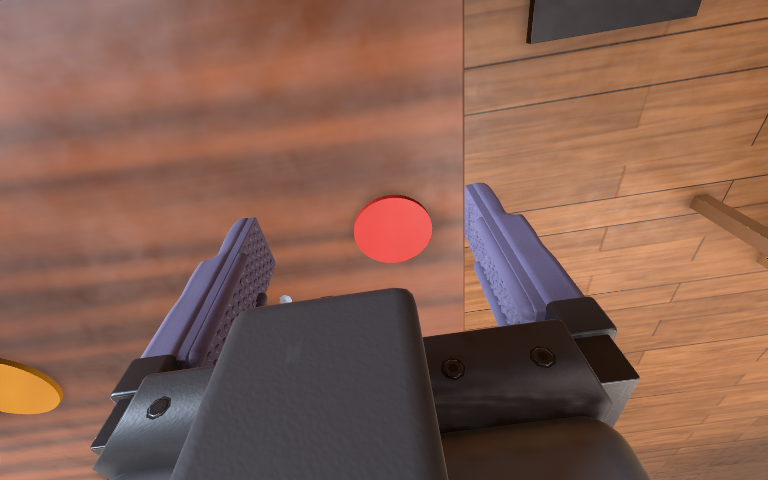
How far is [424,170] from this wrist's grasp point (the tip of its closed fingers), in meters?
0.093

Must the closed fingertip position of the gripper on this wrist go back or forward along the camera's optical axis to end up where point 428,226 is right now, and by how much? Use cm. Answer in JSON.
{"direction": "forward", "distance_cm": 9.5}

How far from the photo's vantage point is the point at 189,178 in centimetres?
22.6

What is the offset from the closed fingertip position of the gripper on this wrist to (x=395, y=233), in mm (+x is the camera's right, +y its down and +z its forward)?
(18, 2, 98)

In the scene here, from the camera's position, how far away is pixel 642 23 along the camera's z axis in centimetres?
88.4

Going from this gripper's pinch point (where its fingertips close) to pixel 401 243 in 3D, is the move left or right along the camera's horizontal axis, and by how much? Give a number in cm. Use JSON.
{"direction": "right", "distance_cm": 2.3}

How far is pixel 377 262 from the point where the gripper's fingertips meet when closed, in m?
0.123

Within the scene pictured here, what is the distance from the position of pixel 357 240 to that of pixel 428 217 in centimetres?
5.7

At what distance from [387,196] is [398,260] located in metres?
0.058

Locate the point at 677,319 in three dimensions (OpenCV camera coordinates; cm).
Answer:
(148.5, 40.2, 167.8)

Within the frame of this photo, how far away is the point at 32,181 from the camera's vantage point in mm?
221

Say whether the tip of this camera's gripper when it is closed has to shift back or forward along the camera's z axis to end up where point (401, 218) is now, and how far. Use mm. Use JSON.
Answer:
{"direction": "forward", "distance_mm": 90}

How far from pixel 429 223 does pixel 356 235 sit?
0.185 ft

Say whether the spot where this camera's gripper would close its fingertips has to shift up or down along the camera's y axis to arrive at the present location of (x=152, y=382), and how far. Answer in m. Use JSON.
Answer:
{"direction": "down", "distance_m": 0.038}

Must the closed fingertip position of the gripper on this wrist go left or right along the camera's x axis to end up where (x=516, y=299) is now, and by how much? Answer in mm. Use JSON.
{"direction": "right", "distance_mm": 47}

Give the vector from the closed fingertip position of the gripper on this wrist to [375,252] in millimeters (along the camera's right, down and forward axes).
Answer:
(3, 17, 107)

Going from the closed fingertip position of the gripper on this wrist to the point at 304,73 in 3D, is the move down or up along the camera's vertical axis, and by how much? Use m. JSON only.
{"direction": "up", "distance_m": 0.090}

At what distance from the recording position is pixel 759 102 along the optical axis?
3.463 feet

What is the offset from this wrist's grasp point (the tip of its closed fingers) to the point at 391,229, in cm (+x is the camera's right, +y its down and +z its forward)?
(1.5, -0.1, 9.5)

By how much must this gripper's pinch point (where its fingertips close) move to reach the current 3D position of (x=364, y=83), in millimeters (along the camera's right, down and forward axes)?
(-2, -86, 39)
